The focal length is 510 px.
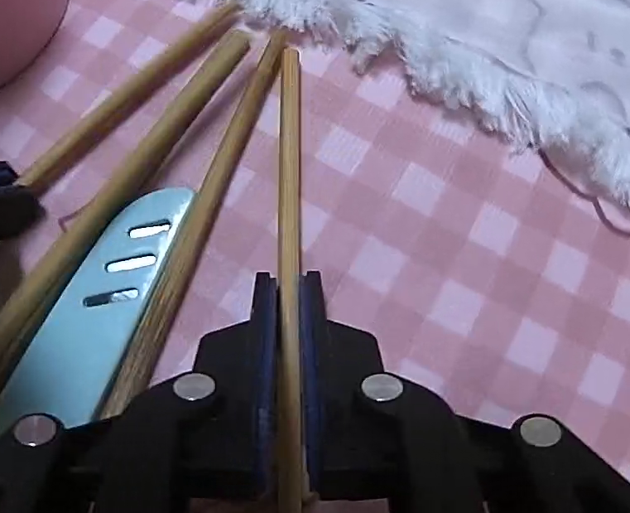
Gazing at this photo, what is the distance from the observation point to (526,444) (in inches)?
2.79

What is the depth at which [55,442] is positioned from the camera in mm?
68

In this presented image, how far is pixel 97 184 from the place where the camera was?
14.3 cm

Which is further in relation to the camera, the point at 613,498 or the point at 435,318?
the point at 435,318

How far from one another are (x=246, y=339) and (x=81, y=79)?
11.1cm

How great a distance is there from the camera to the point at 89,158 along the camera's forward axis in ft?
0.47

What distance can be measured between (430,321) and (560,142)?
6.5 cm

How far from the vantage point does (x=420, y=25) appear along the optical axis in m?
0.15

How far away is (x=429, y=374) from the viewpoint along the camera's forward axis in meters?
0.13

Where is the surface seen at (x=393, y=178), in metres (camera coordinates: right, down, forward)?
(0.022, -0.021, 0.141)

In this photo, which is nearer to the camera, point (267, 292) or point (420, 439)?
point (420, 439)

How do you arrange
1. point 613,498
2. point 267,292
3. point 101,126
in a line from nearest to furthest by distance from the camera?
1. point 613,498
2. point 267,292
3. point 101,126

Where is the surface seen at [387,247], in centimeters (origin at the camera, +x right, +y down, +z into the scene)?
(1.9, -0.2, 13.7)

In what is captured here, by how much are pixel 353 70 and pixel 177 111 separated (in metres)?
0.06

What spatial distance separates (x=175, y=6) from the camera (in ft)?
0.52

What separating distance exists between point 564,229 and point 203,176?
0.11 m

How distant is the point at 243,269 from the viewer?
0.14 m

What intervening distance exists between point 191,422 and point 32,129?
0.400 ft

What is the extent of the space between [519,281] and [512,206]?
2.2cm

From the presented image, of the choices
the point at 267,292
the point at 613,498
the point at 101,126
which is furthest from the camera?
the point at 101,126

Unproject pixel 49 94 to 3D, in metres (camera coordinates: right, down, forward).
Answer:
(-0.091, -0.052, 0.151)

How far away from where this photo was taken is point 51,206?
0.14 m

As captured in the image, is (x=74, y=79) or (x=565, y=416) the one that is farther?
(x=74, y=79)
